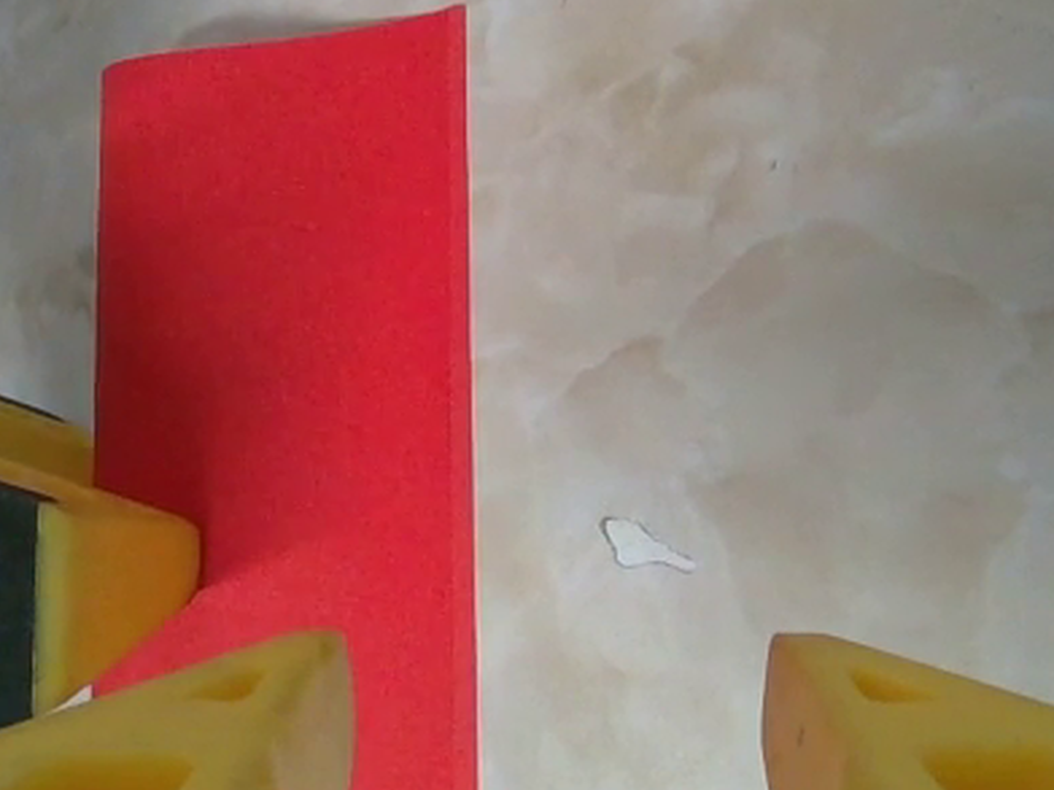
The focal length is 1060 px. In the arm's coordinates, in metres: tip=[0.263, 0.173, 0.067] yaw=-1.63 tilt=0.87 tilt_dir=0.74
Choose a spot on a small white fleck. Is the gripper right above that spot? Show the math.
Small white fleck: pixel (642, 548)
Spot straight below the gripper: (849, 595)
Error right in the image ≈ -0.032 m
Error up in the image ≈ 0.003 m
Image right, in the arm's axes = (cos(yaw), sin(yaw)) = (cos(-1.63), sin(-1.63)) = (-0.059, -0.998)
Image up, in the arm's axes = (-sin(yaw), cos(yaw)) = (0.998, -0.059)
Move = error right × image right + error up × image up = -0.032 × (-0.059, -0.998) + 0.003 × (0.998, -0.059) = (0.005, 0.032) m
Target = tip + move = (0.263, 0.173) + (0.005, 0.032) = (0.268, 0.205) m
Length of the move = √(0.005² + 0.032²) = 0.032 m
Lined up (within 0.02 m)? 0.032 ≥ 0.02, so no
